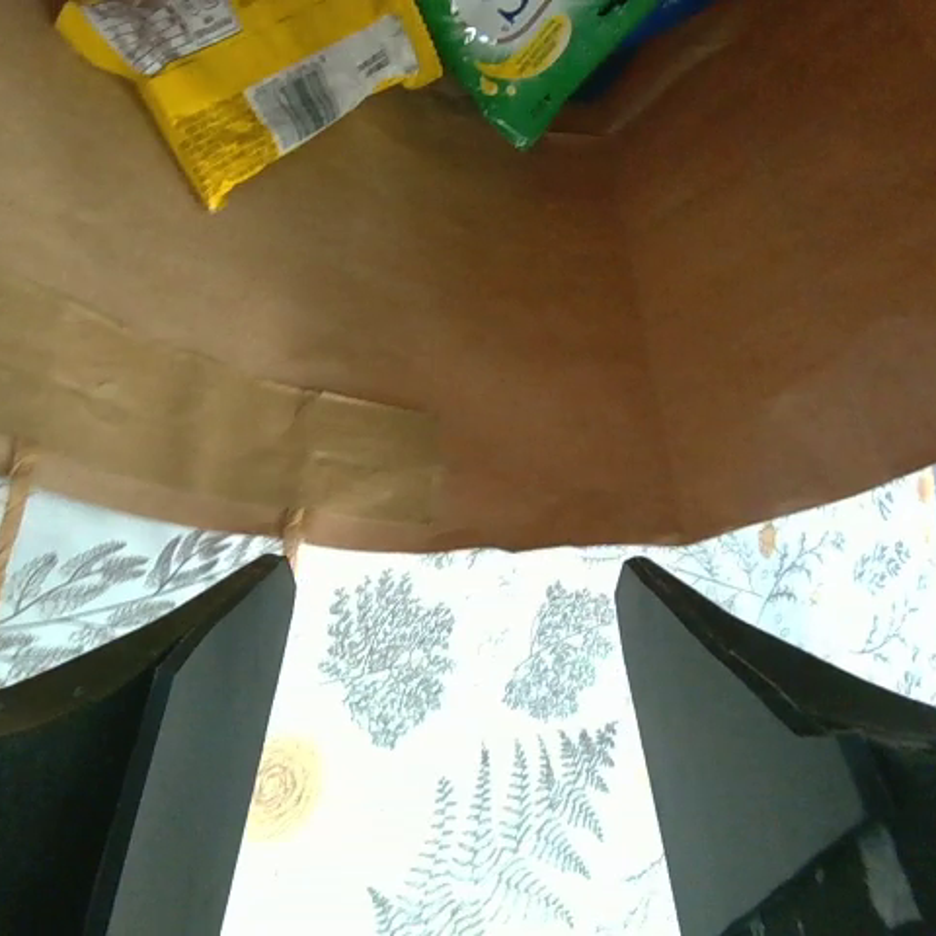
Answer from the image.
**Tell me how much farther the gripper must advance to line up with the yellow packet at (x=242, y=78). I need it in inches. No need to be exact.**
about 6 inches

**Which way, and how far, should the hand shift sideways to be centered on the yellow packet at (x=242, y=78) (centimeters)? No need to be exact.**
6 centimeters left

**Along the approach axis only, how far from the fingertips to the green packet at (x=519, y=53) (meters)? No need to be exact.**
about 0.22 meters

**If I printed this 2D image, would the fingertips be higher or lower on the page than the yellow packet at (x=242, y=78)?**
lower

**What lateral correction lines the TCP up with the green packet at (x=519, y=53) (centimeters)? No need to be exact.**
2 centimeters right

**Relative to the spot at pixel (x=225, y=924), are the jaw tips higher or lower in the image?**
higher

